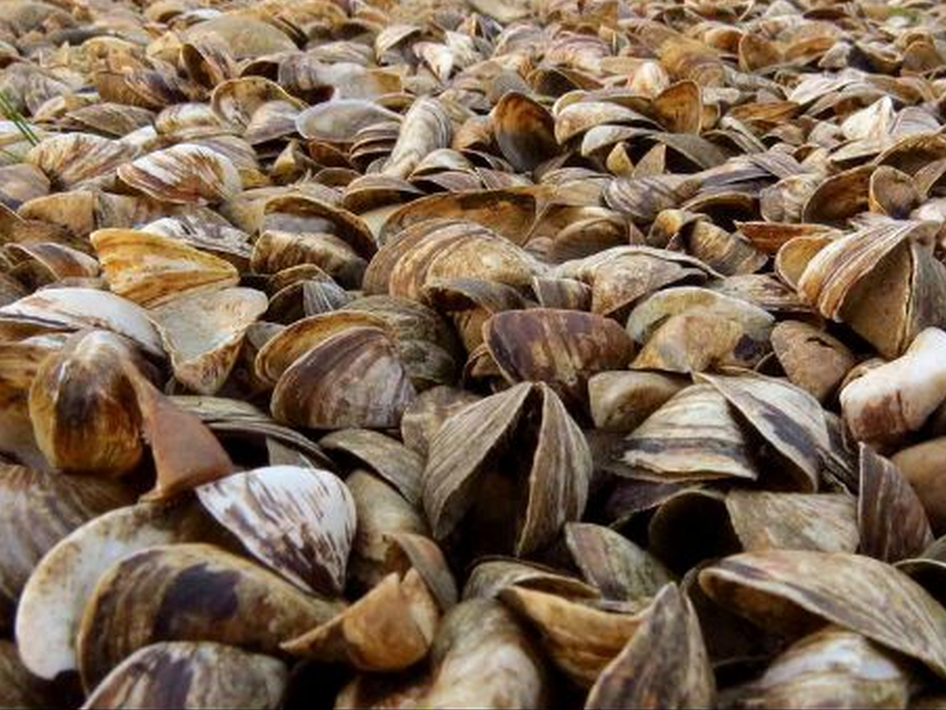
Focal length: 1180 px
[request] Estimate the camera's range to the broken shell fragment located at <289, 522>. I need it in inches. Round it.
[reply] 5 in from the camera.
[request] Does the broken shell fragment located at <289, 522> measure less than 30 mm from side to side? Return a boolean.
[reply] True
